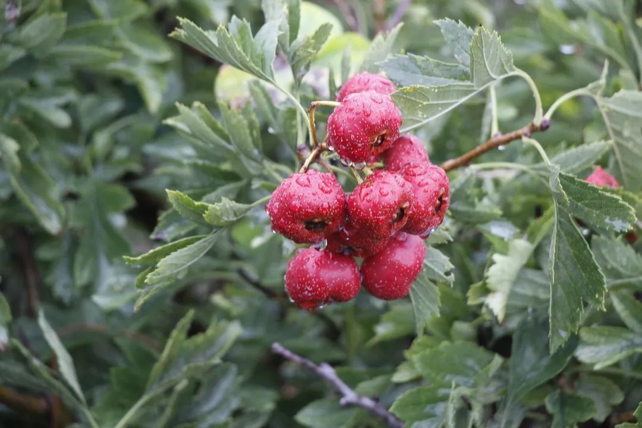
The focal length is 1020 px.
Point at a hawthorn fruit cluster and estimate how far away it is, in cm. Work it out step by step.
Location: (366, 209)
Endpoints: (333, 301), (393, 84)
Apparent span = sqrt((393 - 333)^2 + (301 - 84)^2) = 225 px
Physical span: about 4.5 cm
Depth = focal length * physical span / apparent span = 1020 * 4.5 / 225 = 20.4 cm
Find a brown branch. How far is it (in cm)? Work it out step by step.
Location: (495, 144)
Endpoints: (442, 167), (548, 121)
Apparent span = sqrt((548 - 442)^2 + (167 - 121)^2) = 116 px
Physical span: about 2.7 cm
Depth = focal length * physical span / apparent span = 1020 * 2.7 / 116 = 23.7 cm
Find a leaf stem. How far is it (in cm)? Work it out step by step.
Location: (535, 96)
Endpoints: (522, 70), (541, 123)
Apparent span = sqrt((541 - 522)^2 + (123 - 70)^2) = 56 px
Physical span: about 1.3 cm
Depth = focal length * physical span / apparent span = 1020 * 1.3 / 56 = 23.7 cm
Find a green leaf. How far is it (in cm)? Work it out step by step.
Location: (570, 279)
Endpoints: (562, 345), (569, 215)
Apparent span = sqrt((569 - 562)^2 + (345 - 215)^2) = 130 px
Physical span: about 2.8 cm
Depth = focal length * physical span / apparent span = 1020 * 2.8 / 130 = 22.0 cm
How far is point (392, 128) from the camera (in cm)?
20.2
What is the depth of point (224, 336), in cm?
27.1
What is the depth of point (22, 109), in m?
0.288
